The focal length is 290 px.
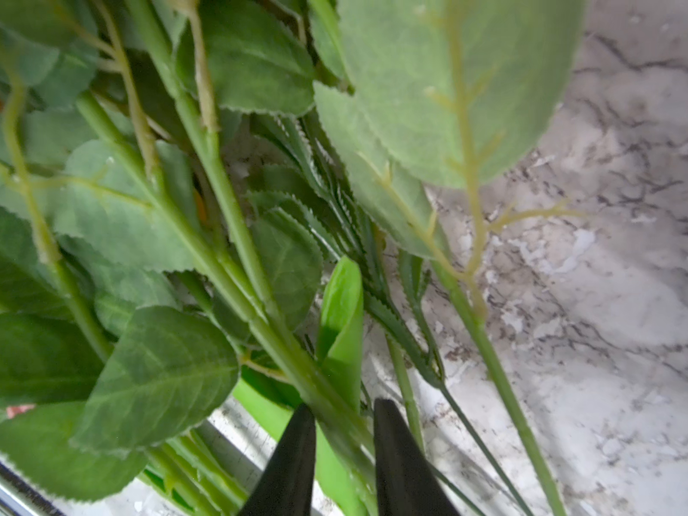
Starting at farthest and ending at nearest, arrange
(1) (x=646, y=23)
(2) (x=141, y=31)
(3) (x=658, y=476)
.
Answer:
1. (3) (x=658, y=476)
2. (1) (x=646, y=23)
3. (2) (x=141, y=31)

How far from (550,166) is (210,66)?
114 mm

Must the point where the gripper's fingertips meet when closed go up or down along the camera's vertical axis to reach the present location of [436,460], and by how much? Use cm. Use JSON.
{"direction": "down", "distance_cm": 3.8}

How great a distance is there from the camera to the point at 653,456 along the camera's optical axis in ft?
0.399

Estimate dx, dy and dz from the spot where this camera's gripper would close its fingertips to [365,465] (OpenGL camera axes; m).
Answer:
(0.009, -0.019, -0.009)

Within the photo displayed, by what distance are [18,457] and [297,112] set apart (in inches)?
5.07

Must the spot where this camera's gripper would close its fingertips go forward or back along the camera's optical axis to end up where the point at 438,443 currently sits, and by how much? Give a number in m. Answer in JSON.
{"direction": "forward", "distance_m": 0.038}

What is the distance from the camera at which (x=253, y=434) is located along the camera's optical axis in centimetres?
14.6

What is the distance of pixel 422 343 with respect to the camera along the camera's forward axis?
12.4 centimetres

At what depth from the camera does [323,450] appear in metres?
0.107

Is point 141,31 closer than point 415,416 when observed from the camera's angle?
Yes

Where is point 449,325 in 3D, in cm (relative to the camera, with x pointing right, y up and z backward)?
(4.4, -2.6, -12.2)

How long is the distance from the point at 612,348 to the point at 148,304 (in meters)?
0.169

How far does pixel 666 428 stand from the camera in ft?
0.390

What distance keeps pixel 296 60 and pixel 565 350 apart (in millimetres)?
139

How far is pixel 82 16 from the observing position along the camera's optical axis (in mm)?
66

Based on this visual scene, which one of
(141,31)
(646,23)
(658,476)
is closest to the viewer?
(141,31)

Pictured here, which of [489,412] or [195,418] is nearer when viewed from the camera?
[195,418]

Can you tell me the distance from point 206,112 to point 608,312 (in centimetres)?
15.2

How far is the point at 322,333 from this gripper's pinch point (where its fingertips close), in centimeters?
2.7

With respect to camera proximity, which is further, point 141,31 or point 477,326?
point 477,326

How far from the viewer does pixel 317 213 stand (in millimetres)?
106

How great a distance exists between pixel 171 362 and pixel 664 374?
0.578 feet

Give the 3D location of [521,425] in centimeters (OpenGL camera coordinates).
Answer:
(7.5, -6.6, -12.3)

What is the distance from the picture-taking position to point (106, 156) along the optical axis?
0.250 feet

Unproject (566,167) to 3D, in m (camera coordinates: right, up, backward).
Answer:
(0.080, 0.030, -0.105)

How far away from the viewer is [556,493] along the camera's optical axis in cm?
12.8
